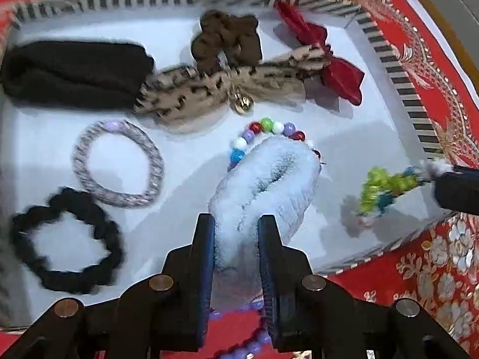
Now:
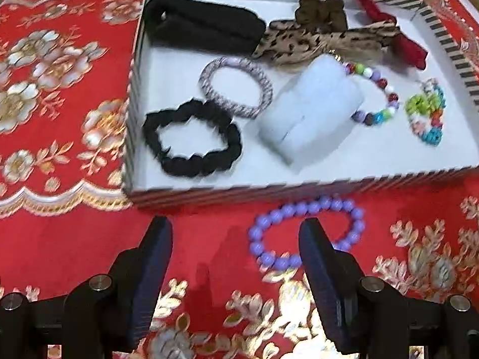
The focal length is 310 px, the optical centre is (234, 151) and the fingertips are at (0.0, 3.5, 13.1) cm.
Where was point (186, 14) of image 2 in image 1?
[49, 66]
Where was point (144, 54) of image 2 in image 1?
[6, 124]
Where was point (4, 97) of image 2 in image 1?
out of view
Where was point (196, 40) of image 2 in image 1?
[67, 98]
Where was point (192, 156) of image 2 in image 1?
[67, 271]
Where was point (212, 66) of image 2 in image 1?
[87, 135]
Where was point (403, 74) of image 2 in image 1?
[332, 109]
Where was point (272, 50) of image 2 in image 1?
[156, 109]
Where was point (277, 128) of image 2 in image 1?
[169, 225]
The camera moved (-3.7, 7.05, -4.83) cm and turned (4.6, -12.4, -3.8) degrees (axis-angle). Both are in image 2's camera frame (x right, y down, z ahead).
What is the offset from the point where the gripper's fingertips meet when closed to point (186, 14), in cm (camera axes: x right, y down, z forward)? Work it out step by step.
Match in image 1: (49, 66)
Lens distortion: large, but it has little effect on this depth
Corrected for the turn = (49, 66) rotated by (-4.6, 12.4, 3.8) degrees = (138, 90)
Parallax in y = 90 - 14 = 76 px
Pixels from centre = 90 - 151 = -61 px
Depth = (focal length * move down - pixels from centre * move ahead) / parallax = (310 * 7.05 - (-61) * (-4.83)) / 76 = (2185.5 - 294.63) / 76 = 1890.87 / 76 = 24.9 cm
Right of the camera ~ -4.2 cm
Down from the camera ~ -12.0 cm
Offset = (right, down, depth) - fingertips = (-4.2, -12.0, 24.9) - (0.0, 3.5, 13.1) = (-4.2, -15.5, 11.8) cm
If I closed now, would that point be between the fingertips? no
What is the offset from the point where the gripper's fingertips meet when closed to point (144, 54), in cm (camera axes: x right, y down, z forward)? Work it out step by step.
Match in image 1: (6, 124)
Lens distortion: large, but it has little effect on this depth
Corrected for the turn = (6, 124) rotated by (-4.6, 12.4, 3.8) degrees = (98, 140)
Parallax in y = 140 - 54 = 86 px
Pixels from centre = 140 - 151 = -11 px
Depth = (focal length * move down - pixels from centre * move ahead) / parallax = (310 * 7.05 - (-11) * (-4.83)) / 86 = (2185.5 - 53.13) / 86 = 2132.37 / 86 = 24.8 cm
Right of the camera ~ -7.7 cm
Down from the camera ~ -8.4 cm
Offset = (right, down, depth) - fingertips = (-7.7, -8.4, 24.8) - (0.0, 3.5, 13.1) = (-7.7, -11.9, 11.7) cm
If I closed now, would that point be between the fingertips? no
